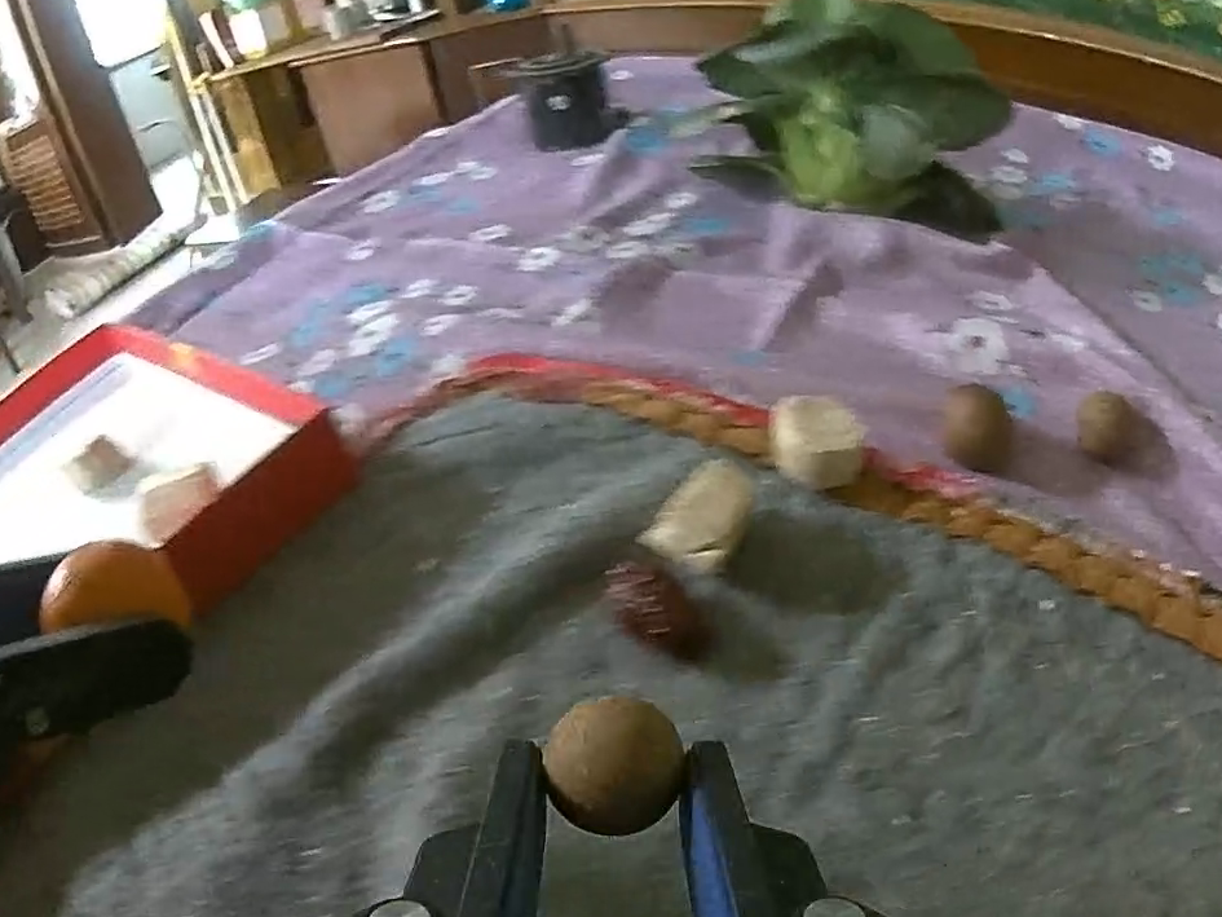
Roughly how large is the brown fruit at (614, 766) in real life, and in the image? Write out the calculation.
True size ≈ 2.1 cm
Edges: (545, 775), (687, 757)
Size in the image = √((687 - 545)² + (775 - 757)²) = 143 px
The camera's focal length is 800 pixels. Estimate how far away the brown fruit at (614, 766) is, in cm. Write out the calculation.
Distance = focal length × true size / size in the image = 800 × 2.1 / 143 = 11.7 cm
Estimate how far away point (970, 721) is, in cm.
17.2
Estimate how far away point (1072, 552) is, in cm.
19.1
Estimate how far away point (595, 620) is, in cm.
21.1
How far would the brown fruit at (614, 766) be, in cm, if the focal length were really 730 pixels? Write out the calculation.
Distance = focal length × true size / size in the image = 730 × 2.1 / 143 = 10.7 cm
